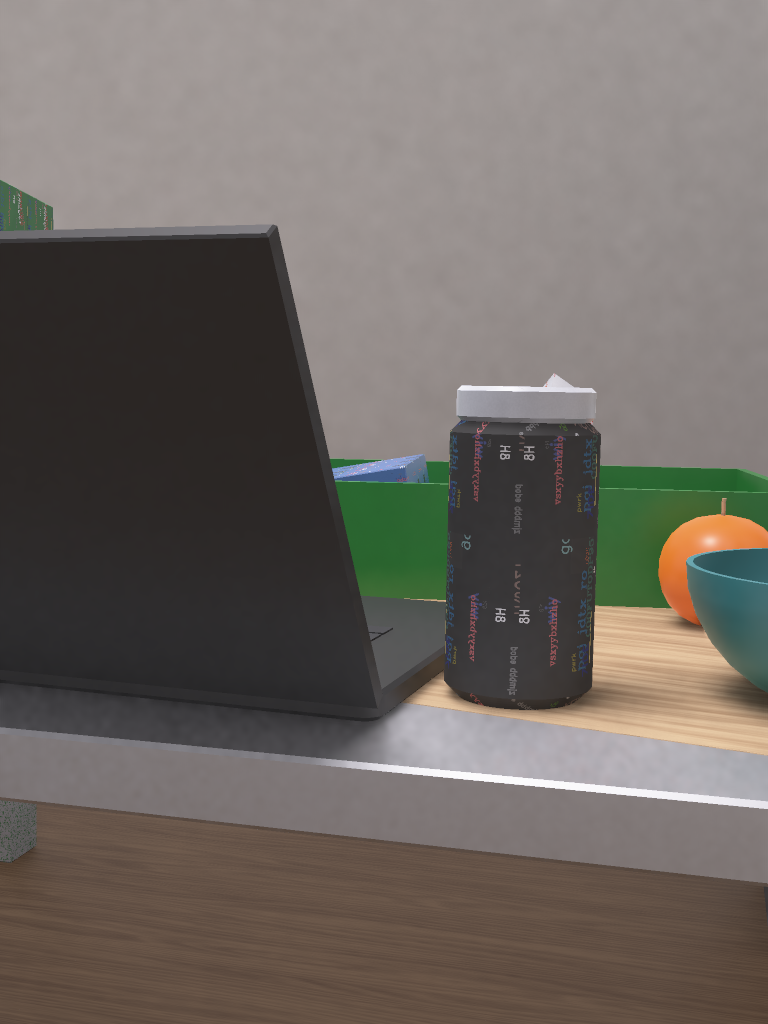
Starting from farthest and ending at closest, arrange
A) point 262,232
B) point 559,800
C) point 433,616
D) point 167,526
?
point 433,616
point 167,526
point 559,800
point 262,232

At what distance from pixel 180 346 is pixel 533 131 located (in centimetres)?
372.3

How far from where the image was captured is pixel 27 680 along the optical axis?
0.56m

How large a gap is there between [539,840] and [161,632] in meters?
0.18

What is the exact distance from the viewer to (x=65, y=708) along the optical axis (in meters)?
0.52

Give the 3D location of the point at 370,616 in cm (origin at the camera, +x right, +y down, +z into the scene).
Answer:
(-0.7, 5.7, 68.1)

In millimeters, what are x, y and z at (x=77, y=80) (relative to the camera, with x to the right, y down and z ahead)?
(-837, -1179, 3422)

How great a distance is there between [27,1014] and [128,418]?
1774 millimetres

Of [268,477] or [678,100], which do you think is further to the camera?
[678,100]

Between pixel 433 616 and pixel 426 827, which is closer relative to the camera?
pixel 426 827

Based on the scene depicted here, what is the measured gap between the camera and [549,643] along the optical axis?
52.7cm

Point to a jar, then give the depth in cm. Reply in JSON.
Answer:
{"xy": [522, 546], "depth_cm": 52.2}

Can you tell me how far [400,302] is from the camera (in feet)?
12.54

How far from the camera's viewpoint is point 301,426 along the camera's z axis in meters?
0.42

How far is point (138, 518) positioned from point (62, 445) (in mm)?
39

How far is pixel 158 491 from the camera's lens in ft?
1.52

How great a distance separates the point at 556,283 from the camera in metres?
4.00

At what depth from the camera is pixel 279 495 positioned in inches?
17.62
